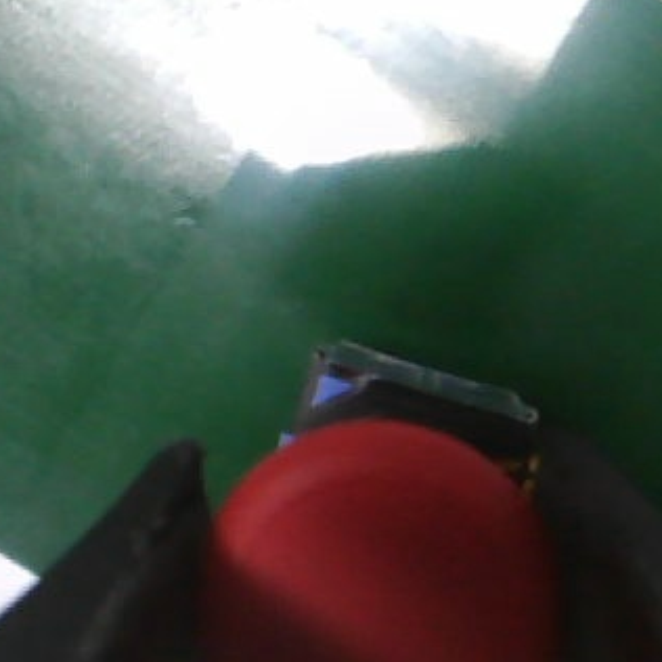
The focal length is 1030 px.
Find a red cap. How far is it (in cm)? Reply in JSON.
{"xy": [380, 587], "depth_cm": 9.0}
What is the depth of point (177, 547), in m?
0.094
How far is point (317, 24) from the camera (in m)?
0.183
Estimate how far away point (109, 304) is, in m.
0.186
